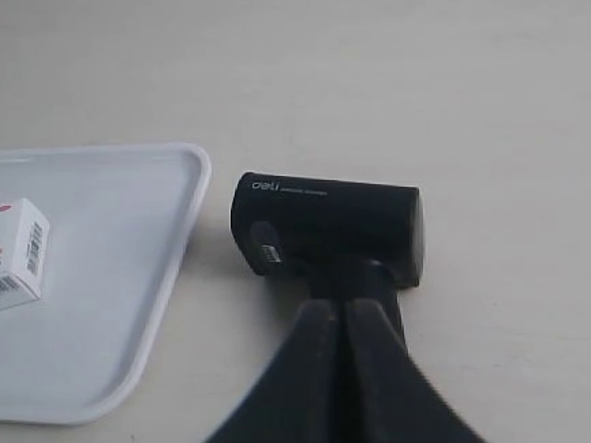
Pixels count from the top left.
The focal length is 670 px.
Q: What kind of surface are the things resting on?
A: They are resting on a plain, pale, greyish-beige surface.
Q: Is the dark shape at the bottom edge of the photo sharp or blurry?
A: The dark shape at the bottom edge is blurry.
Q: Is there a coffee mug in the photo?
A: No, there isn't.
Q: Which is nearer to the camera, would you say: the spot at <101, 335> or the scanner seen at <332, 221>?
A: the scanner seen at <332, 221>
Q: how far between the scanner seen at <332, 221> and the spot at <552, 171>
Measure in mm.
A: about 151 mm
Q: Is the spot at <548, 49> farther from the camera than the spot at <552, 171>, or is it the other way around?
A: the spot at <548, 49>
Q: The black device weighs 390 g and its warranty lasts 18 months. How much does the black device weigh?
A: The black device weighs 390 g.
Q: quick q: the spot at <260, 78> under 900 mm from the cam?
A: yes
